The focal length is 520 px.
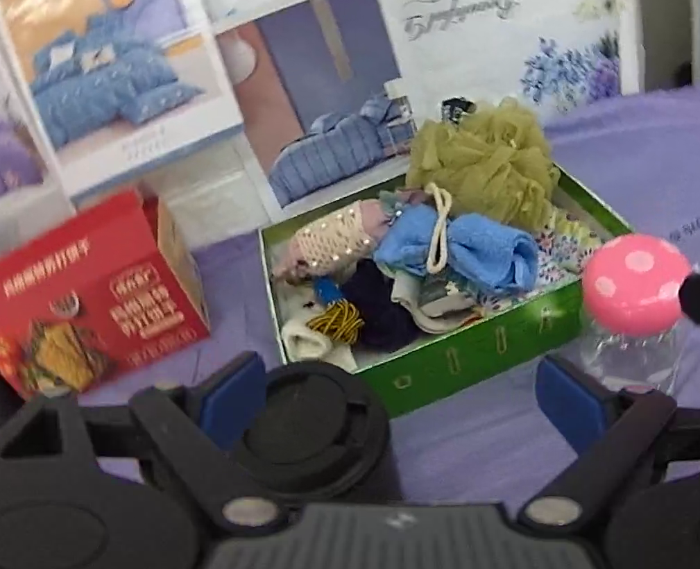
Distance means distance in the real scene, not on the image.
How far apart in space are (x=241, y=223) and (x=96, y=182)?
0.569 feet

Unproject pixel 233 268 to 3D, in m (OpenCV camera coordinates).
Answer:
(-0.129, -0.016, 0.564)

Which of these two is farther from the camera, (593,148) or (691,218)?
(593,148)

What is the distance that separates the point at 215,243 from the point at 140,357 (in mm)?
165

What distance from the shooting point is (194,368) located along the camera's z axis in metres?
0.468

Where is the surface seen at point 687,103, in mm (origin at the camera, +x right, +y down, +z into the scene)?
(443, -233, 547)

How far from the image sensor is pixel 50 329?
1.434ft

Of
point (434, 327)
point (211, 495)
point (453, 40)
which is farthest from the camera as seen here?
point (453, 40)

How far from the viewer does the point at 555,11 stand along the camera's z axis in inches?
19.80

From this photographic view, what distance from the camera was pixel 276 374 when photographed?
274 millimetres

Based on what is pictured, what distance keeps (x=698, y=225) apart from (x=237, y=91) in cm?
47.5

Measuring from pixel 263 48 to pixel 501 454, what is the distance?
410 millimetres

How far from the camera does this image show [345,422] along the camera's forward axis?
0.788 ft

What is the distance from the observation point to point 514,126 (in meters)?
0.392

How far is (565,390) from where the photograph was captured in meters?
0.115

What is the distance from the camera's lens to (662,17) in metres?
1.386

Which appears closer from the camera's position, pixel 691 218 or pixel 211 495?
pixel 211 495

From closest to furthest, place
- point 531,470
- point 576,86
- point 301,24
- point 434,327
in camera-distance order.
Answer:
point 531,470 → point 434,327 → point 301,24 → point 576,86

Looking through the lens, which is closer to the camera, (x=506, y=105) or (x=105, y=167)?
(x=506, y=105)

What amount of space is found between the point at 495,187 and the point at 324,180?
238 mm

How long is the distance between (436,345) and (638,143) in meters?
0.389

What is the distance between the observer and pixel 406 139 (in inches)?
21.86

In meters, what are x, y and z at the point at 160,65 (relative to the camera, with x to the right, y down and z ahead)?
(-0.187, -0.204, 0.442)
